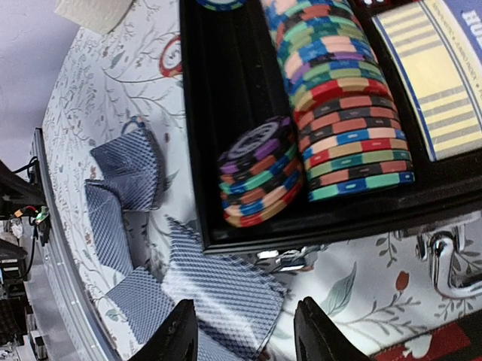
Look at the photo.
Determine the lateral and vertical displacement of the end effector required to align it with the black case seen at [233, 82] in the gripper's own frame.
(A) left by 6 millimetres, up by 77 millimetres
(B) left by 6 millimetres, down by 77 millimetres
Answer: A
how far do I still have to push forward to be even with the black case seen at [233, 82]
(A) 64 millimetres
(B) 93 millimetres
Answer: B
